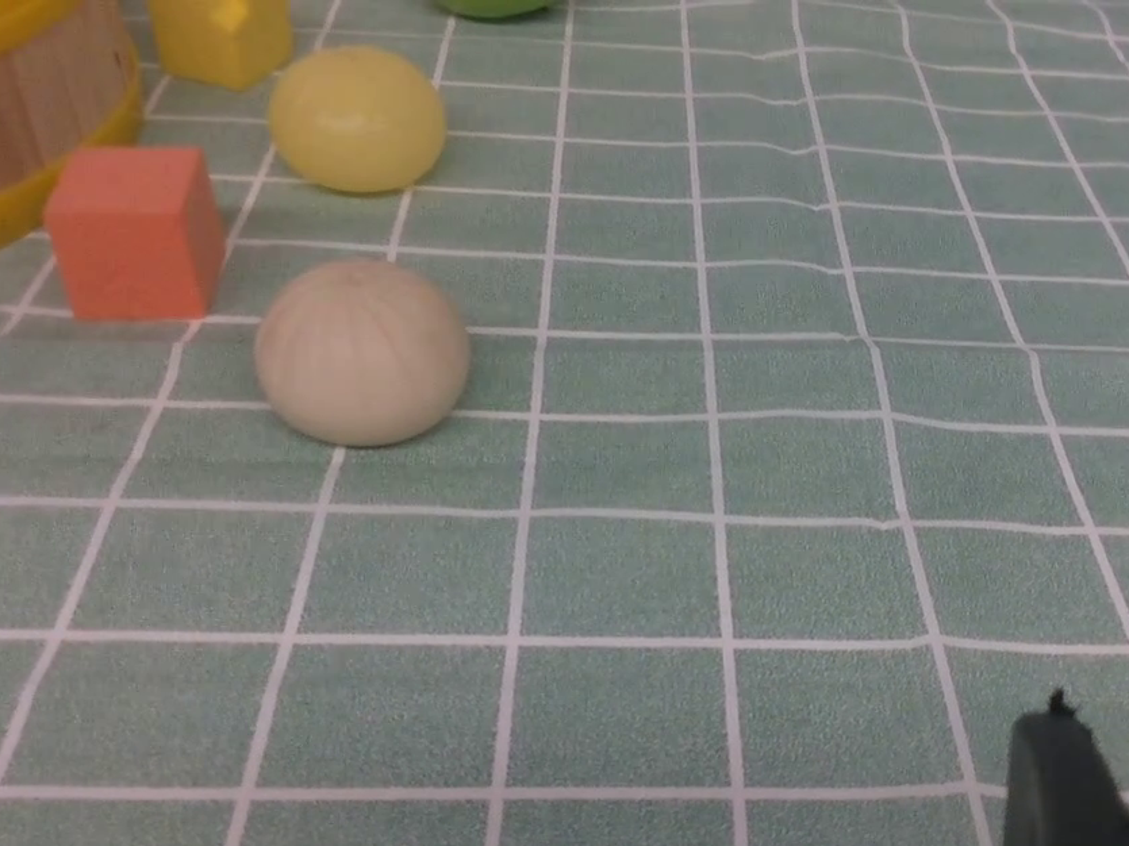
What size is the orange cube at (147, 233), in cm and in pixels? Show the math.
True span ≈ 4.8 cm
Opposite edges: (49, 233), (225, 233)
Apparent span = 225 - 49 = 176 px
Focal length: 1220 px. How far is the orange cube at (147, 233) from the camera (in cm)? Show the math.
Distance from the camera = focal length × true span / apparent span = 1220 × 4.8 / 176 = 33.3 cm
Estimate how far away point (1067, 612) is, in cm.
28.8
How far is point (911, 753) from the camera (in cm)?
25.6
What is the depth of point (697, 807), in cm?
24.3
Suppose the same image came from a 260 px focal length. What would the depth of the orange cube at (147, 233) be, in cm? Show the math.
Distance from the camera = focal length × true span / apparent span = 260 × 4.8 / 176 = 7.1 cm
